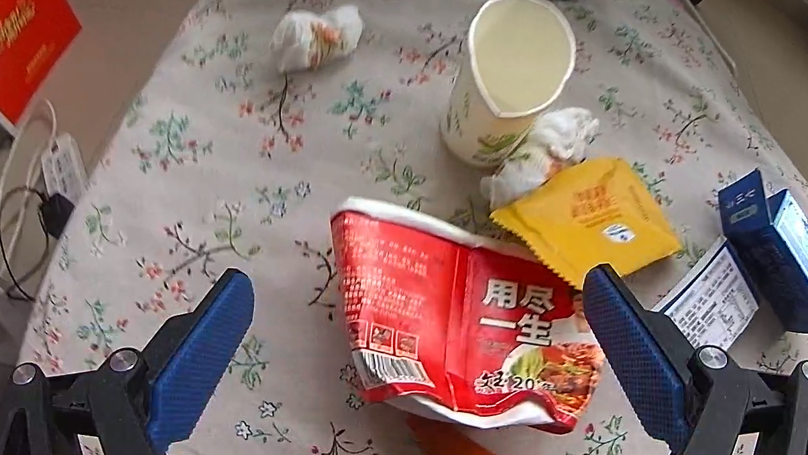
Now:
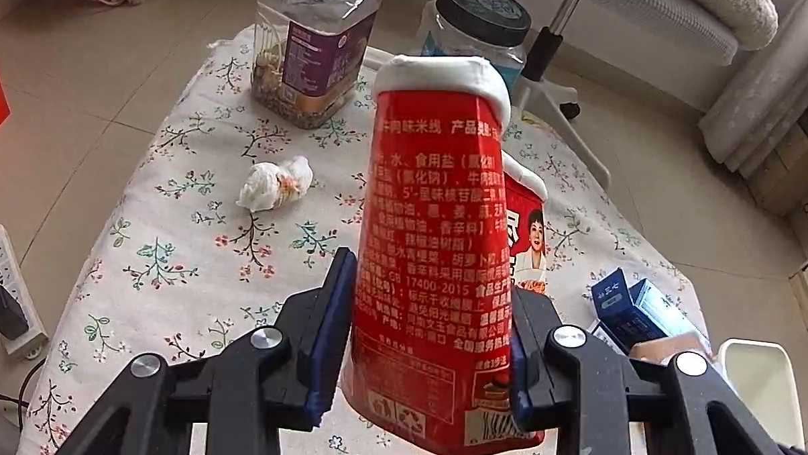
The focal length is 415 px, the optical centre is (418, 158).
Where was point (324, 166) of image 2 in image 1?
[383, 17]
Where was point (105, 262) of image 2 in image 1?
[116, 146]
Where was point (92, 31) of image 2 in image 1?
out of view
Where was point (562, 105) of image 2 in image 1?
out of view
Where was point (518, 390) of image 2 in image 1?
on the gripper
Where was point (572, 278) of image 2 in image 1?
[696, 176]
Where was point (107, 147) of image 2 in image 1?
hidden
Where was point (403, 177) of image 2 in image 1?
moved
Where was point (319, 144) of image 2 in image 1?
out of view
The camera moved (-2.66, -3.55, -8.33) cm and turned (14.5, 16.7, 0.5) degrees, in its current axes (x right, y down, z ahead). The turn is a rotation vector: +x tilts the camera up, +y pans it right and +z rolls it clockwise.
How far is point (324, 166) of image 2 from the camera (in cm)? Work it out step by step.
In image 1: (383, 17)
Lens distortion: small
Corrected for the turn = (383, 17) rotated by (-14.5, -16.7, -0.5) degrees = (258, 123)
Shift in x = 258 - 324 = -66 px
Pixels from centre = 258 - 418 = -160 px
Depth = (focal length * move right - pixels from centre * move ahead) / shift = (415 * (-2.66) - (-160) * (-8.33)) / (-66) = (-1103.9 - 1332.8) / (-66) = -2436.7 / (-66) = 36.9 cm
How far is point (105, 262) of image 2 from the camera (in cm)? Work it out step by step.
In image 1: (116, 146)
Lens distortion: too large to triangulate
Depth ≈ 23.6 cm
